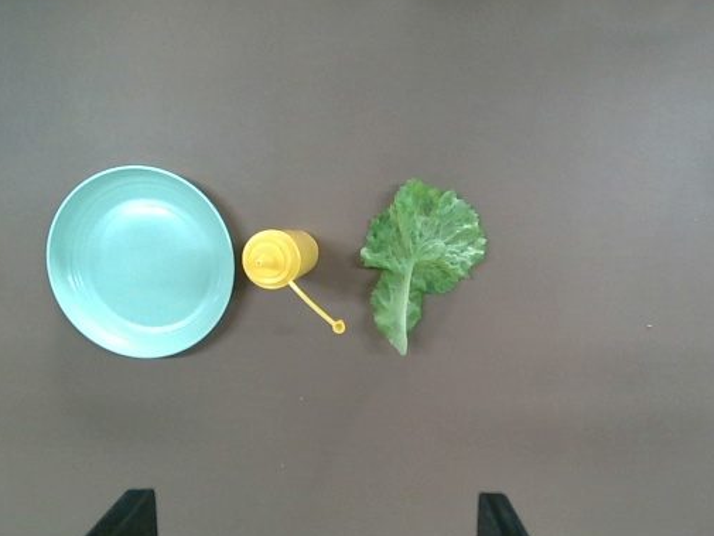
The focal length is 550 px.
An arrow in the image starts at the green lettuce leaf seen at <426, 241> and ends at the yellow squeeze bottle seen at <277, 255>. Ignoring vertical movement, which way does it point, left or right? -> Left.
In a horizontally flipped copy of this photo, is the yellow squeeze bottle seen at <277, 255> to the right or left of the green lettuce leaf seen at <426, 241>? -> Right.
